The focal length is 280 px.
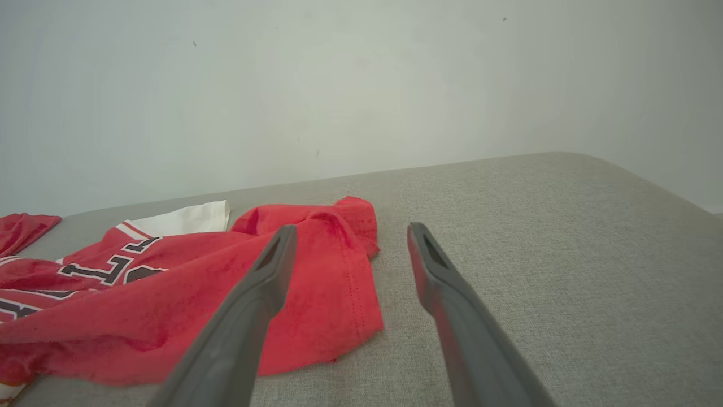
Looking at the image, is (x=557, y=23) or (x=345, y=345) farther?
(x=557, y=23)

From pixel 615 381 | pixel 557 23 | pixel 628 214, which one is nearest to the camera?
pixel 615 381

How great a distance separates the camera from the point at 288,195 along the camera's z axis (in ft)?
1.352

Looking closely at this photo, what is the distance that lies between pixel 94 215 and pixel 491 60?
30.55 inches

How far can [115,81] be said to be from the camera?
0.546m

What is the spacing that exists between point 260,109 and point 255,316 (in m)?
0.590

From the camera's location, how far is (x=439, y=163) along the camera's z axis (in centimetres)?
60.7

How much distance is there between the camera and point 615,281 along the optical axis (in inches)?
8.06

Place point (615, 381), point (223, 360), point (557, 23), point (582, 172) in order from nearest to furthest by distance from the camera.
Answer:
1. point (223, 360)
2. point (615, 381)
3. point (582, 172)
4. point (557, 23)

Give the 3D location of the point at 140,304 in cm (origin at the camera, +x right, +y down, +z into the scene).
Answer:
(-16.0, 5.6, 19.1)

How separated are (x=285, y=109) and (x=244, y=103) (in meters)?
0.085

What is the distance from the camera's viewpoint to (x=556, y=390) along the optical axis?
0.151 m

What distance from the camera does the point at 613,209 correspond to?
0.935 ft

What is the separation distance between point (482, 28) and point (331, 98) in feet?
0.992

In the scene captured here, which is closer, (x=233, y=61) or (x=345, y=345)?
(x=345, y=345)

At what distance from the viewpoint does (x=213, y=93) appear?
55.5cm

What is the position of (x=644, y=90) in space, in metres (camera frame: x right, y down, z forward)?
(0.547, -0.265, 0.513)

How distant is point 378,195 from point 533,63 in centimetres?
42.3

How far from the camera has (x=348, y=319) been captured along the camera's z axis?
18.7 cm

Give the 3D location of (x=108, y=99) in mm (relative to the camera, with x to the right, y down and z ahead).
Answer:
(-550, -271, 564)

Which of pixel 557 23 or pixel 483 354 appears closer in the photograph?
pixel 483 354

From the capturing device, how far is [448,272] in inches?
3.41

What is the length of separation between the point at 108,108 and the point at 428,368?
0.796 meters
